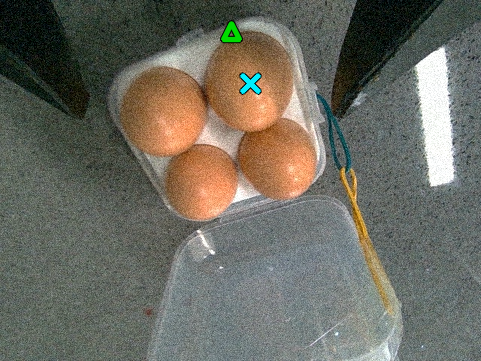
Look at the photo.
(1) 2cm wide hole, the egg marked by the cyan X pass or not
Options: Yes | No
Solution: No
